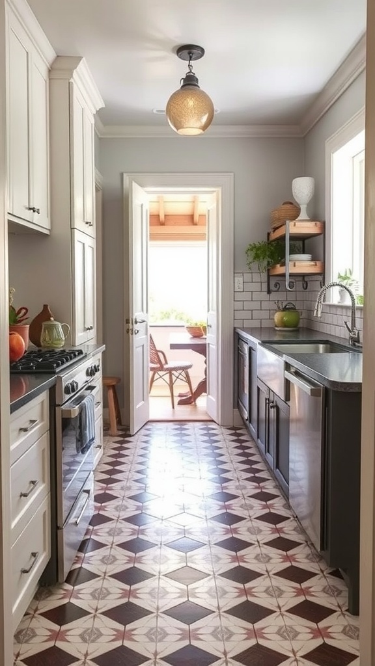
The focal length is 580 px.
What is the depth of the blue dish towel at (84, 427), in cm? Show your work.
Endpoints: (86, 396), (85, 452)
True size ≈ 26.3 cm
Size in pixels = √((86 - 85)² + (452 - 396)²) = 56 px
Depth = focal length · true size / size in pixels = 580 · 26.3 / 56 = 272.4 cm
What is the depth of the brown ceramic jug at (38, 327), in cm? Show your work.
Endpoints: (48, 304), (31, 343)
True size ≈ 24.7 cm
Size in pixels = √((48 - 31)² + (343 - 304)²) = 43 px
Depth = focal length · true size / size in pixels = 580 · 24.7 / 43 = 333.2 cm
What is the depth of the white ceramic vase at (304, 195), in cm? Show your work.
Endpoints: (304, 176), (304, 220)
True size ≈ 34.3 cm
Size in pixels = 220 - 176 = 44 px
Depth = focal length · true size / size in pixels = 580 · 34.3 / 44 = 452.1 cm
